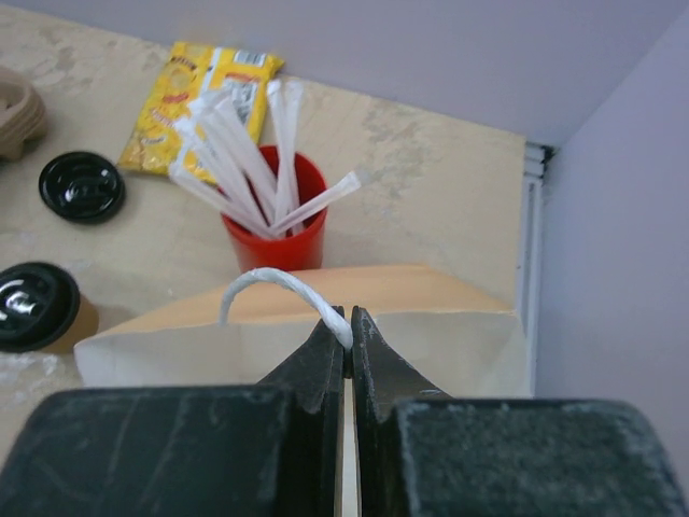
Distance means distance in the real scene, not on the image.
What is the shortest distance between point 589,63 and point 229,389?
2.114 ft

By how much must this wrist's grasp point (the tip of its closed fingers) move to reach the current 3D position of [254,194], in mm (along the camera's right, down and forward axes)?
(-101, -91, 292)

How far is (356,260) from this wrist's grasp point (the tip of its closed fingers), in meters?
0.400

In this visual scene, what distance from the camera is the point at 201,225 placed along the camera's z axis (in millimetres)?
544

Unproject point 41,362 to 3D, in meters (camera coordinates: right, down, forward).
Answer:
(-0.343, 0.107, 0.461)

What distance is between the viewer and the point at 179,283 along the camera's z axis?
0.512m

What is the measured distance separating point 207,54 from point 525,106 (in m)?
0.470

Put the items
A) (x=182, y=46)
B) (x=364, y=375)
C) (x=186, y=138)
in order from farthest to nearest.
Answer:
(x=182, y=46)
(x=186, y=138)
(x=364, y=375)

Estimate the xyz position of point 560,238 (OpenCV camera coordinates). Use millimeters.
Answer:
(289, -37, 588)

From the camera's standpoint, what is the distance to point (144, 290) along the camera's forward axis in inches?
19.85

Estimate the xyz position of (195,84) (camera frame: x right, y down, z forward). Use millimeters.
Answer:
(-221, -253, 590)

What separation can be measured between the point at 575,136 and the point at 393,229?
0.319 meters

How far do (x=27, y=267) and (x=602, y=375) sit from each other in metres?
0.575

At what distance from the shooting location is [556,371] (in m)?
0.509

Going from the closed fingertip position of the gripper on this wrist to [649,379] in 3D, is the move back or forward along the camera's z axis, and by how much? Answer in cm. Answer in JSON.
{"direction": "forward", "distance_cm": 21.8}

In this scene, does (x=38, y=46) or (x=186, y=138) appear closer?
(x=186, y=138)

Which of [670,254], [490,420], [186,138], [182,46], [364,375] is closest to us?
[490,420]

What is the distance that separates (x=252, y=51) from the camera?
2.058 feet

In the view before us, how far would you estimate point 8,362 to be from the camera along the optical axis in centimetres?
45.7

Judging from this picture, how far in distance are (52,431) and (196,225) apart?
1.787 ft

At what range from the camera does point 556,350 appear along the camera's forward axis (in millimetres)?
520

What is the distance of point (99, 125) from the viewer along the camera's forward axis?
584 millimetres

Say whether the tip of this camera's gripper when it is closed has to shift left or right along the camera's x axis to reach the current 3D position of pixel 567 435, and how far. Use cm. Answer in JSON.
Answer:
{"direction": "right", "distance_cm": 1.8}

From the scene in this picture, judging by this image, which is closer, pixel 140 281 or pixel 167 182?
pixel 140 281

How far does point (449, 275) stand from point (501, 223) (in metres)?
0.116

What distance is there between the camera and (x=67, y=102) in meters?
0.592

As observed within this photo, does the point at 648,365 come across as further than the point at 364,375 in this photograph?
Yes
